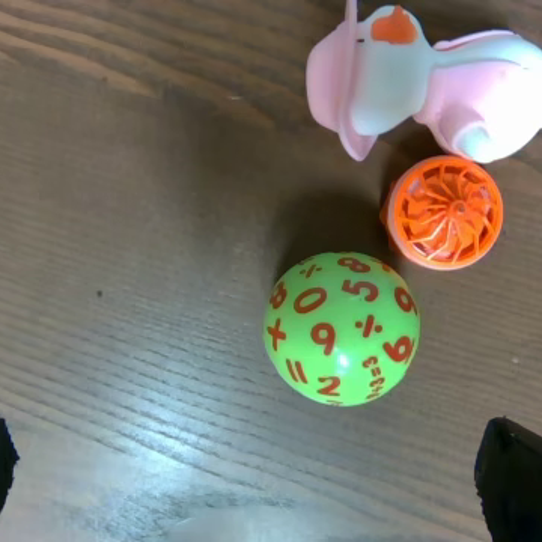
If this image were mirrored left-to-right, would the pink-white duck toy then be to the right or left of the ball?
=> left
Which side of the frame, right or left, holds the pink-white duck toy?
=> right
